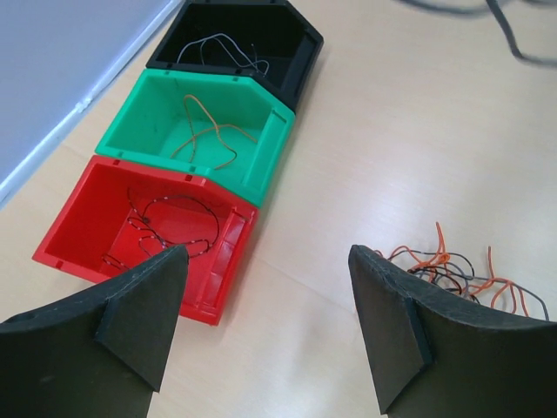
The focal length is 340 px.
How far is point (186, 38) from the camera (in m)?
0.44
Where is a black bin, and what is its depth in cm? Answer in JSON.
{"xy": [270, 30], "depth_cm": 43.1}
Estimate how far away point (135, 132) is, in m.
0.39
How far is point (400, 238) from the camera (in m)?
0.33
